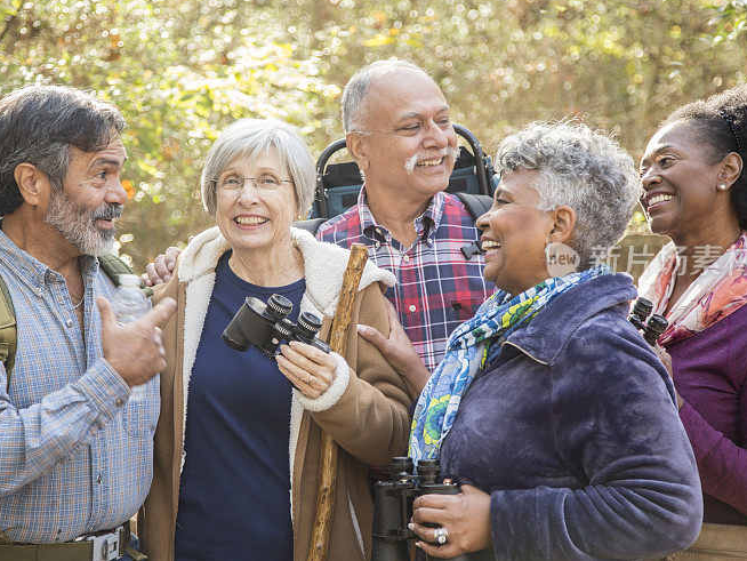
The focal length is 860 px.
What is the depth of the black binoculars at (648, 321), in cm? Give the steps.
Endpoints: (633, 303), (662, 336)
Real size: about 13.3 cm
Size in pixels = sqrt((662 - 633)^2 + (336 - 303)^2) = 44 px
Distance from the camera = focal length * real size / size in pixels = 860 * 13.3 / 44 = 260.0 cm
